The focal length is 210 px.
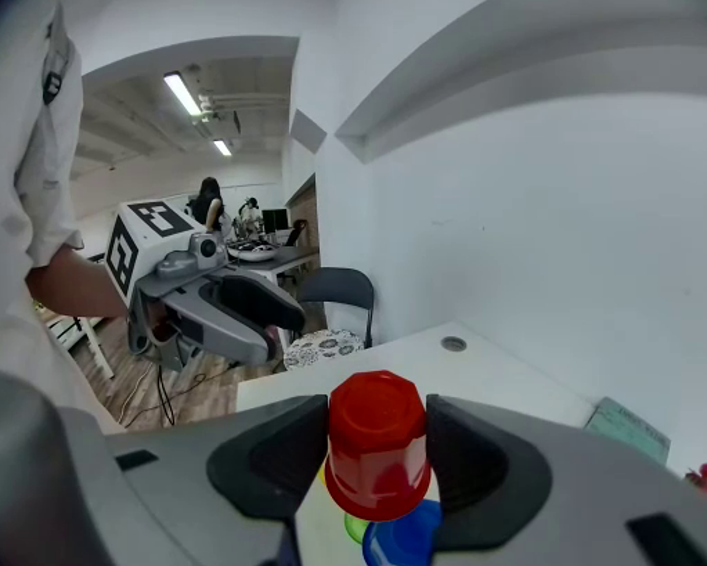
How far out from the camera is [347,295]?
1063 millimetres

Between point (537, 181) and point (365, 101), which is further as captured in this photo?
point (365, 101)

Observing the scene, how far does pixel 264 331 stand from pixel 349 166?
1082mm

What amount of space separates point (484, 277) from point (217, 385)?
1.769m

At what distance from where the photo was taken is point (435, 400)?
82 millimetres

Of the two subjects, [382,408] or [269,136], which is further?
[269,136]

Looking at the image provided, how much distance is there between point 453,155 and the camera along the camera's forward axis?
0.500 meters

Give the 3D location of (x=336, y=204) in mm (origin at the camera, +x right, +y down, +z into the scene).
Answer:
(-91, -413, 1075)

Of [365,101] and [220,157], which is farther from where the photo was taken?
[220,157]

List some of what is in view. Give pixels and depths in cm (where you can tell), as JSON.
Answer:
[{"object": "red cup", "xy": [378, 446], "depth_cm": 7.4}, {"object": "blue cups", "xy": [401, 545]}]

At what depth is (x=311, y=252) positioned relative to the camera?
1.873 m

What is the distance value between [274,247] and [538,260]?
5.589 feet

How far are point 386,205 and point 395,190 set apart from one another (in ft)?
0.298

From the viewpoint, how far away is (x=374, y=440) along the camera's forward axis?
0.075 m

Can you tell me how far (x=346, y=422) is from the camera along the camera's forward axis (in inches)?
3.29

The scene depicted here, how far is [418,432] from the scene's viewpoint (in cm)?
7.9

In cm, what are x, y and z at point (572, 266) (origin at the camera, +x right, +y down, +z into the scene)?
(39.8, -3.8, 26.8)

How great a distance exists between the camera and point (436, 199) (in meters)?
0.598
